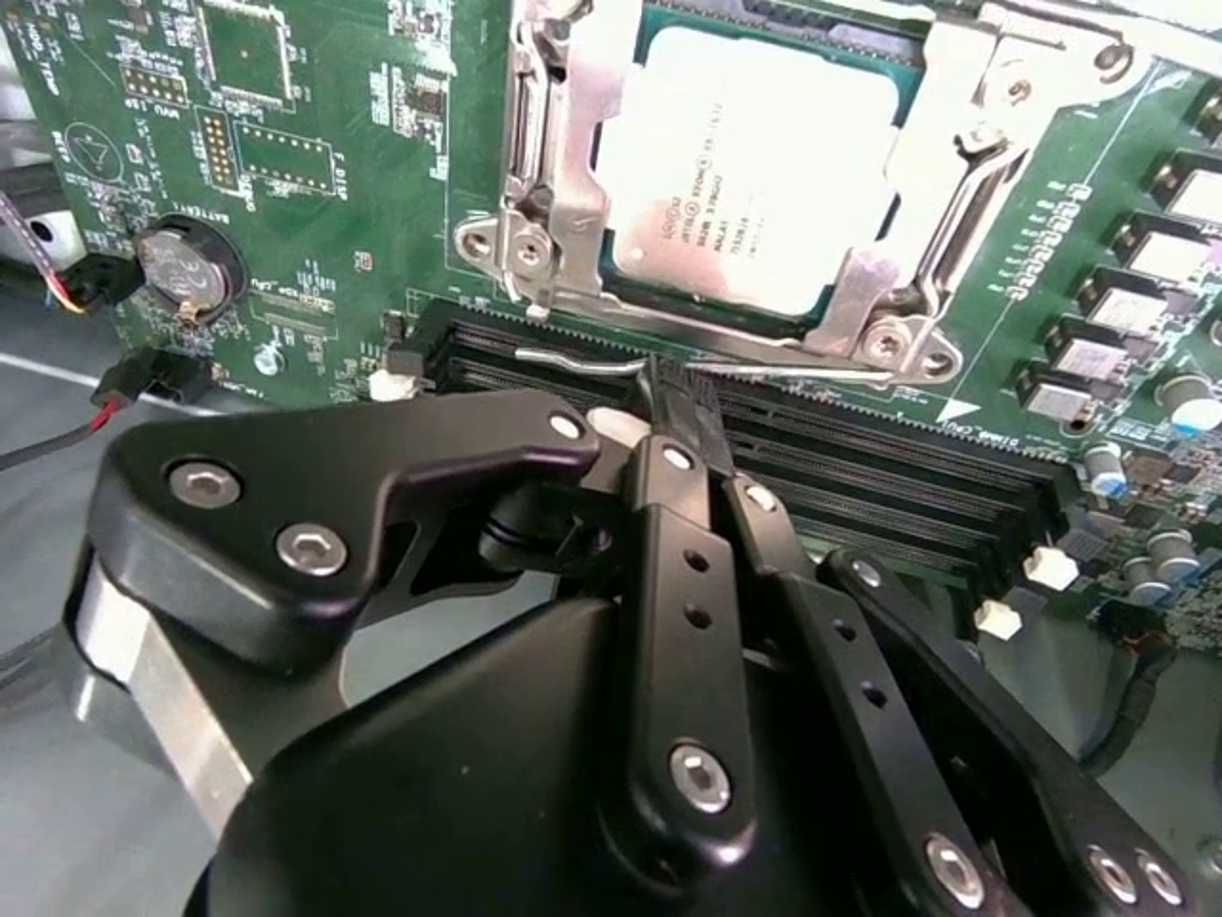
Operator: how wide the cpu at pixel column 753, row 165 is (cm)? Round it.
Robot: Best guess: 5 centimetres.
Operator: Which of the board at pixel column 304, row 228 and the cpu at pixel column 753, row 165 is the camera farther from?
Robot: The board.
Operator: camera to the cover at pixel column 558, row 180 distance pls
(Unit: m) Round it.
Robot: 0.13 metres, roughly.
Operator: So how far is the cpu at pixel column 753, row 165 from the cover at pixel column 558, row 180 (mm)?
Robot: approx 34 millimetres
